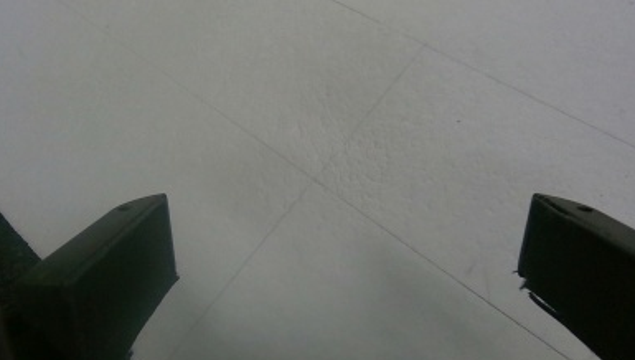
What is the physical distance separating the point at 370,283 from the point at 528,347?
0.062m

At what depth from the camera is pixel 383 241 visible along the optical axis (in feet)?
0.503

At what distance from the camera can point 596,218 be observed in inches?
3.13

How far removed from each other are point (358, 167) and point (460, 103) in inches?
2.31

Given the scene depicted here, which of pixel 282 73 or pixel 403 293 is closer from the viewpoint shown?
pixel 403 293

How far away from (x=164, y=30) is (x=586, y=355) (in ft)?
0.842

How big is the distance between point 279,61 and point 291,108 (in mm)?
30

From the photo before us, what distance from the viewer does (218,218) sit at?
16.6 centimetres

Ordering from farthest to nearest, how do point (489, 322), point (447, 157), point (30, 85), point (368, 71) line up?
point (30, 85) > point (368, 71) > point (447, 157) > point (489, 322)

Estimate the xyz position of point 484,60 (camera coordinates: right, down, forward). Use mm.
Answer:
(83, -60, 179)

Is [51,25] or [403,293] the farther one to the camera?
[51,25]

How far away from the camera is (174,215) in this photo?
0.169 meters

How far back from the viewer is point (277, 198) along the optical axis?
0.545 ft

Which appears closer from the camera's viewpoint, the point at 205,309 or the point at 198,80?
the point at 205,309

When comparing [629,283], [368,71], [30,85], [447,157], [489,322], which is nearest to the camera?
[629,283]

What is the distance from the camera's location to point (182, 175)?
0.176m

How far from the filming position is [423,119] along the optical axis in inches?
6.76

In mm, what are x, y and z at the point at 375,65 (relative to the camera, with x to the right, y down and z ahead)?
(30, -59, 186)

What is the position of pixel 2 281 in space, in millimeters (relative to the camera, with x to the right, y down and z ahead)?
(-145, 47, 161)

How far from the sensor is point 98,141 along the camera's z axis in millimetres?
189

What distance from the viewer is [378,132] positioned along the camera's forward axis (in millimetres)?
172

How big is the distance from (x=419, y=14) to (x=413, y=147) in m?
0.080
